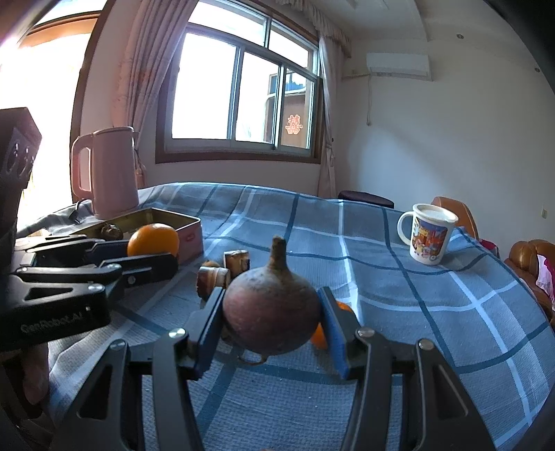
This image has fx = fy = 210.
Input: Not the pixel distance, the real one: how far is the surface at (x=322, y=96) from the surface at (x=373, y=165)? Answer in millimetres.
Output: 1012 mm
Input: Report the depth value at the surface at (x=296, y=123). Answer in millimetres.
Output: 2106 mm
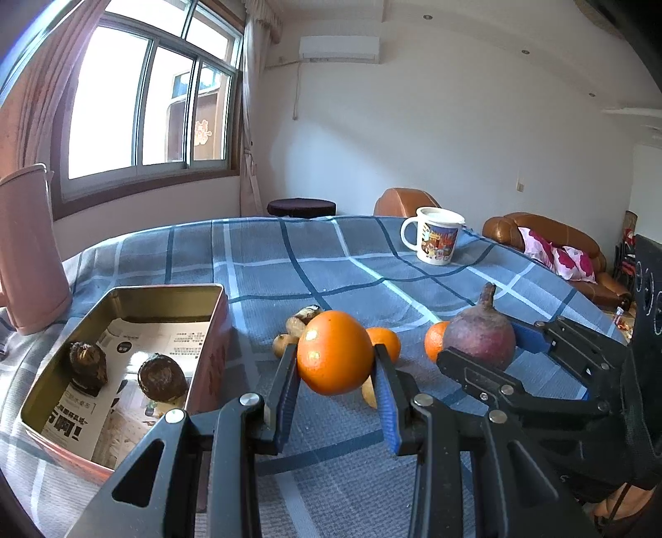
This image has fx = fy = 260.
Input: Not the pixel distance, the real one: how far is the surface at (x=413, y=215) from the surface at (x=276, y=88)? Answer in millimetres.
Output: 2075 mm
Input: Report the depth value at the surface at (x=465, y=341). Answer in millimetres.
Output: 127 mm
